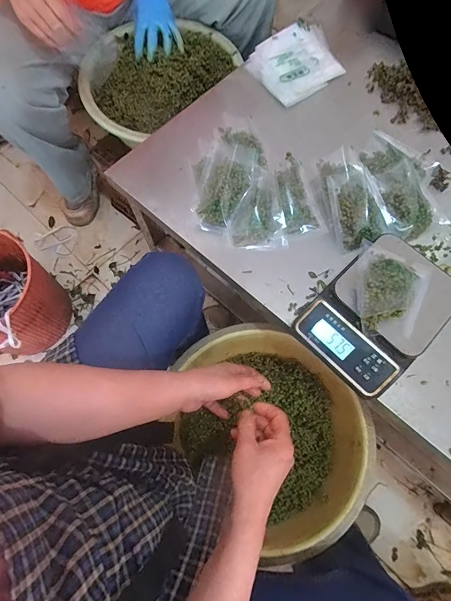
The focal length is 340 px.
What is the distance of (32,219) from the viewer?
3.722 feet

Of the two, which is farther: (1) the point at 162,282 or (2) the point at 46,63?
(2) the point at 46,63

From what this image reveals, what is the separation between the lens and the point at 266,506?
0.379m

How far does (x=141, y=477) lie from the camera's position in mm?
473

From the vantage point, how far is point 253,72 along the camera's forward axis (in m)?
0.690

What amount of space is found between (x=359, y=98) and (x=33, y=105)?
2.235 ft

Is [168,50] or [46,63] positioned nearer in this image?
[46,63]

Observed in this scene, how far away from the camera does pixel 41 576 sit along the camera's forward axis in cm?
21.3

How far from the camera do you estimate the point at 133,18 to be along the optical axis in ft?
2.801

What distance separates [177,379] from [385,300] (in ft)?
0.936

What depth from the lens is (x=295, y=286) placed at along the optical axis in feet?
1.750

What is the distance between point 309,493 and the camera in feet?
1.990

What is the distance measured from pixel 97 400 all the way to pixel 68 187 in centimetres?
73.9

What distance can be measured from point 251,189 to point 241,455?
391 millimetres

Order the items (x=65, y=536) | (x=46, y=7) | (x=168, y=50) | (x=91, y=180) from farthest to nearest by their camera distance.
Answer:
(x=91, y=180), (x=168, y=50), (x=46, y=7), (x=65, y=536)

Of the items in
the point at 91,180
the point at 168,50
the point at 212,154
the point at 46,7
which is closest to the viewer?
the point at 212,154

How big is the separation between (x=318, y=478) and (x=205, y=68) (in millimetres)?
925

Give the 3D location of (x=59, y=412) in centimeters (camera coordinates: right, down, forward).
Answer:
(-18.1, 12.1, 36.8)

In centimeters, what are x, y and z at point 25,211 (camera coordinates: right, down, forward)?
(-67.6, -30.0, 114.6)

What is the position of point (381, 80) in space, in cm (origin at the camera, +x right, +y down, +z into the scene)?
(32.0, -45.3, 69.6)

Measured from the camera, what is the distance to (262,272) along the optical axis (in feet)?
1.772

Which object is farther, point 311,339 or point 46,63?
point 46,63

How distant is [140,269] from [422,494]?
88.7 centimetres
